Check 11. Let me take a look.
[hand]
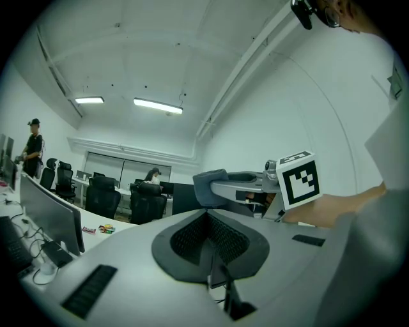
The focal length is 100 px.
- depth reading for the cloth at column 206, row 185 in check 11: 0.20 metres
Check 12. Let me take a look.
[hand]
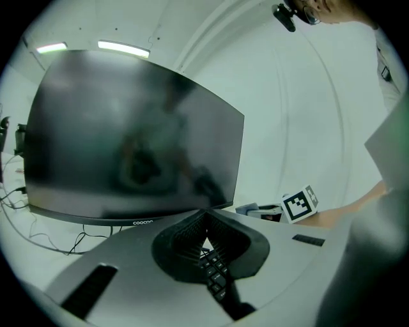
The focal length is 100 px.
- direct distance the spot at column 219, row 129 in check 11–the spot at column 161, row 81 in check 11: 1.96 metres
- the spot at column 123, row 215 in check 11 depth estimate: 2.33 metres
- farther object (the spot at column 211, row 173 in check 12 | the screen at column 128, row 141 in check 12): the spot at column 211, row 173 in check 12
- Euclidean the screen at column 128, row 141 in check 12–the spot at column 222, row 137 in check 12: 0.23 metres
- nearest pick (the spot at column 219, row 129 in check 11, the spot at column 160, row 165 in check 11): the spot at column 219, row 129 in check 11
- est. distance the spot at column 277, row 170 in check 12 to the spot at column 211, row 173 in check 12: 0.39 metres
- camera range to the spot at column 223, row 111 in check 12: 0.27 metres
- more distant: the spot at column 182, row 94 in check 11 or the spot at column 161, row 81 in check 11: the spot at column 182, row 94 in check 11
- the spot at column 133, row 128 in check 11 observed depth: 2.87 metres
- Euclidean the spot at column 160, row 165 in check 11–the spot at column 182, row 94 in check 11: 2.47 metres
